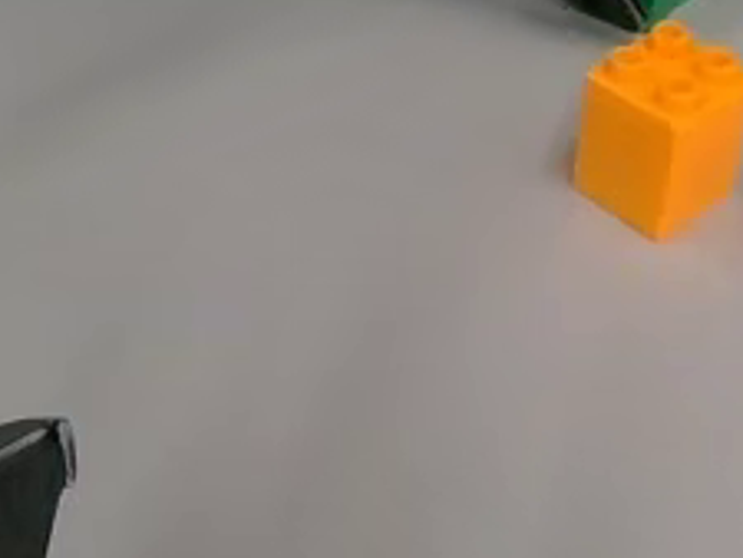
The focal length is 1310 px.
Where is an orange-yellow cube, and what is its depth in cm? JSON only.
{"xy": [672, 97], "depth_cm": 30.4}
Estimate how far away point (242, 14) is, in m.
0.395
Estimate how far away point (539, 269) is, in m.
0.323
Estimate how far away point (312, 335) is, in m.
0.308
